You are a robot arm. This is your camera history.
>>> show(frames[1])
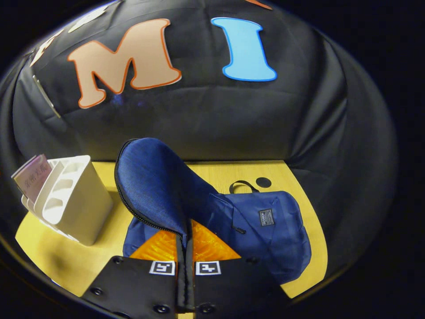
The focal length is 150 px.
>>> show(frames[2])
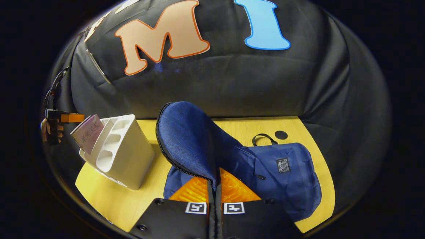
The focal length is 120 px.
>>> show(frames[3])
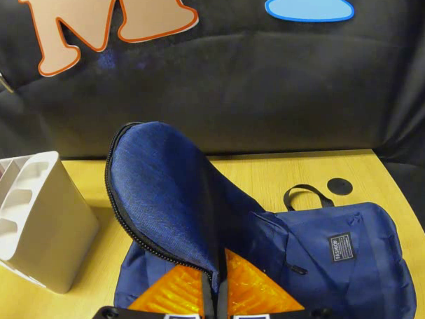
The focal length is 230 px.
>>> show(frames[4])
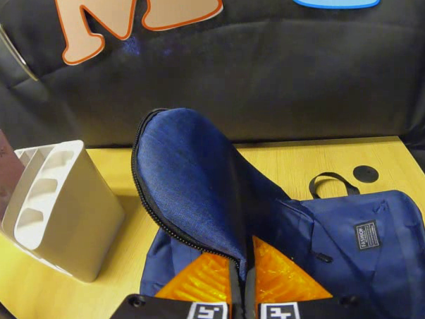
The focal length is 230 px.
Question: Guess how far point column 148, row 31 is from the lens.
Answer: 13.3 inches.

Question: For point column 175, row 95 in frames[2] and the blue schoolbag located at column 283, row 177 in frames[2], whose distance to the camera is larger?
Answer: Point column 175, row 95 in frames[2].

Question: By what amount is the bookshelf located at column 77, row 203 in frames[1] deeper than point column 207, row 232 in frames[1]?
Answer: 3.3 inches.

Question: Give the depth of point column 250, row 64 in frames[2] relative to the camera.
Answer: 13.2 inches.

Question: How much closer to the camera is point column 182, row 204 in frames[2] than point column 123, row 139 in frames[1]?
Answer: 14.6 inches.

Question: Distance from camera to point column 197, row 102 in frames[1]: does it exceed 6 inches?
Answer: Yes.

